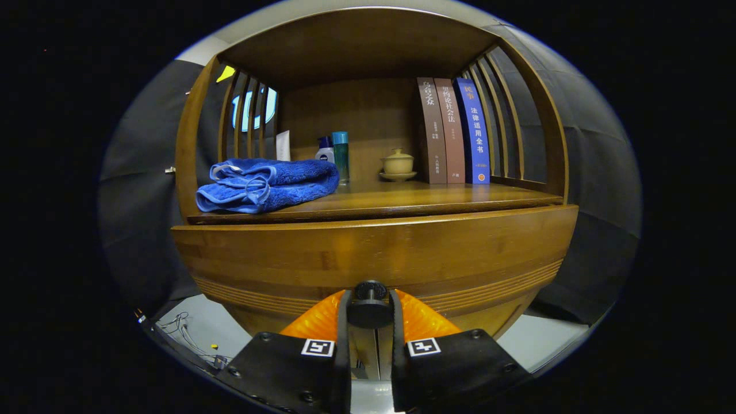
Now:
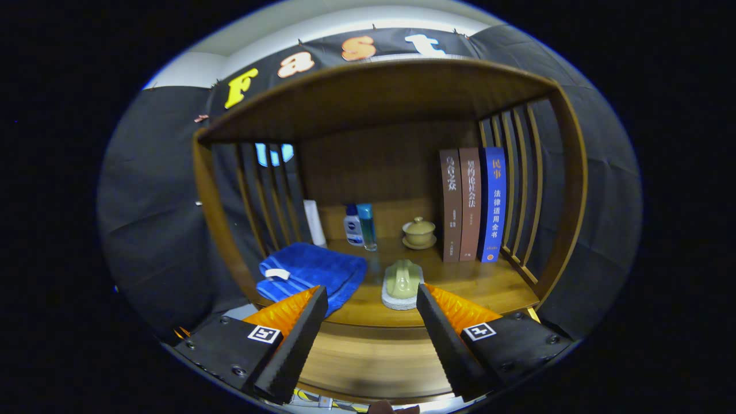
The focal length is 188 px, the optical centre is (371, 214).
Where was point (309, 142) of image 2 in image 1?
[293, 92]
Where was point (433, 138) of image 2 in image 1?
[410, 89]
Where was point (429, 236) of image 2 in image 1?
[409, 166]
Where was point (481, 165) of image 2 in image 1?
[455, 90]
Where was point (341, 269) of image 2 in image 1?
[308, 165]
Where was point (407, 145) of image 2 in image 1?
[386, 93]
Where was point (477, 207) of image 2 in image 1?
[457, 123]
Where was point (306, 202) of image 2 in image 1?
[278, 136]
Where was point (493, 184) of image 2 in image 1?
[469, 103]
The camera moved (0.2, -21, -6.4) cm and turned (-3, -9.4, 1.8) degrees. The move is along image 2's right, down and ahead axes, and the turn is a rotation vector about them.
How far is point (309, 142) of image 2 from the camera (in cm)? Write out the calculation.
Match in image 1: (293, 92)
Lens distortion: too large to triangulate
Estimated depth ≈ 51.2 cm
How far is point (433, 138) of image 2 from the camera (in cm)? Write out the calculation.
Match in image 1: (410, 89)
Lens distortion: too large to triangulate
Estimated depth ≈ 44.1 cm
